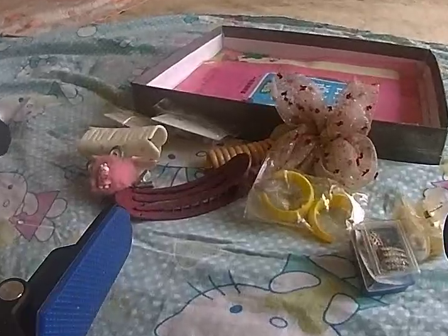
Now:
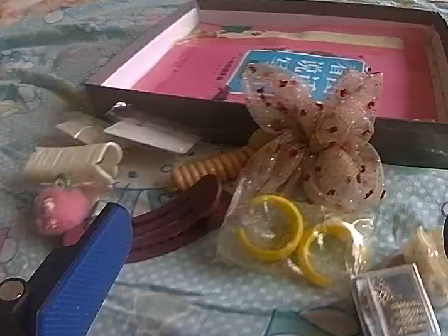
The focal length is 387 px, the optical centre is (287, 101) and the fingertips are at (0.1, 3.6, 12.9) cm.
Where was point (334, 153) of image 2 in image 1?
[340, 142]
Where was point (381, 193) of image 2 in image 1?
[375, 174]
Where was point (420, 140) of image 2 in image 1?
[406, 140]
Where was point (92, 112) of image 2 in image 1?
[133, 108]
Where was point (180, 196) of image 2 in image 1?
[213, 172]
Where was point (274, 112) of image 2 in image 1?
[294, 109]
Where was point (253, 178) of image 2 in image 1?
[275, 158]
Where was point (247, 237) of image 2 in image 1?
[270, 200]
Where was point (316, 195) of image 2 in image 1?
[324, 173]
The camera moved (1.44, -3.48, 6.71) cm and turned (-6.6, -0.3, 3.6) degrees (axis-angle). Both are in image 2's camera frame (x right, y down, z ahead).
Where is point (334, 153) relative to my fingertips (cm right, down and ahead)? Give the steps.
Match in image 1: (340, 142)
Lens distortion: small
Without the rotation = (340, 142) rotated by (6.6, 0.3, -3.6) degrees = (343, 94)
Parallax in y = 94 - 153 = -59 px
Pixels from centre = 94 - 101 = -7 px
Depth = (focal length * move down - pixels from centre * move ahead) / parallax = (387 * (-3.48) - (-7) * 6.71) / (-59) = (-1346.76 - (-46.97)) / (-59) = -1299.79 / (-59) = 22.0 cm
Right of the camera = (x - centre x) * depth / focal length = (334 - 287) * 22.0 / 387 = 2.7 cm
Down from the camera = (y - centre y) * depth / focal length = (153 - 101) * 22.0 / 387 = 3.0 cm
Offset = (right, down, depth) - fingertips = (2.7, 3.0, 22.0) - (0.1, 3.6, 12.9) = (2.6, -0.6, 9.1) cm
Between the fingers? no
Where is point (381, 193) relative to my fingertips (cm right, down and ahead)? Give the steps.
Match in image 1: (375, 174)
Lens distortion: small
Without the rotation = (375, 174) rotated by (6.6, 0.3, -3.6) degrees = (379, 123)
Parallax in y = 123 - 193 = -70 px
Pixels from centre = 123 - 101 = 22 px
Depth = (focal length * move down - pixels from centre * move ahead) / parallax = (387 * (-3.48) - 22 * 6.71) / (-70) = (-1346.76 - 147.62) / (-70) = -1494.38 / (-70) = 21.3 cm
Right of the camera ~ 5.4 cm
Down from the camera ~ 5.3 cm
Offset = (right, down, depth) - fingertips = (5.4, 5.3, 21.3) - (0.1, 3.6, 12.9) = (5.3, 1.7, 8.4) cm
Between the fingers? no
